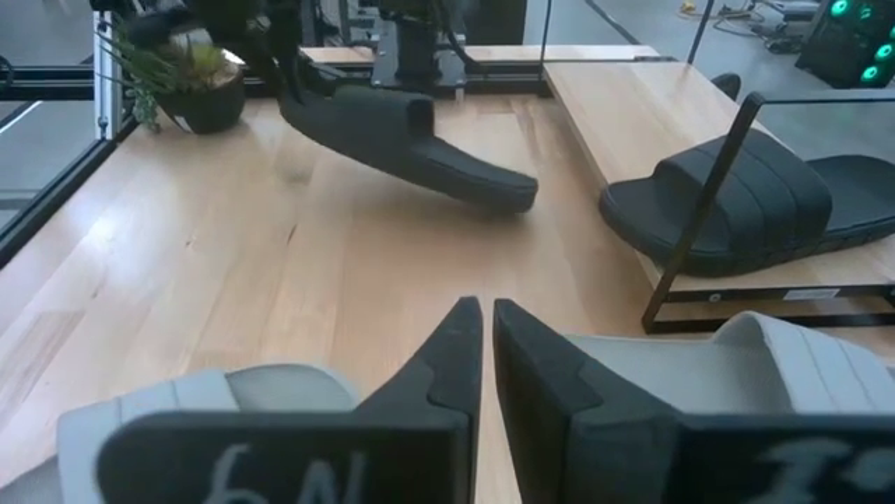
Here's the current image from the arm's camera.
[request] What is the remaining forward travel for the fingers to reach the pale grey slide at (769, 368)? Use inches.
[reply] 4.5in
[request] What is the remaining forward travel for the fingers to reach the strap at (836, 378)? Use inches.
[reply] 3.9in
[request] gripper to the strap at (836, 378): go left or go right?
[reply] right
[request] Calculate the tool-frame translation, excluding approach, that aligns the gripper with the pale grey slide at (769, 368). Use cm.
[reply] right by 16.8cm, down by 9.3cm
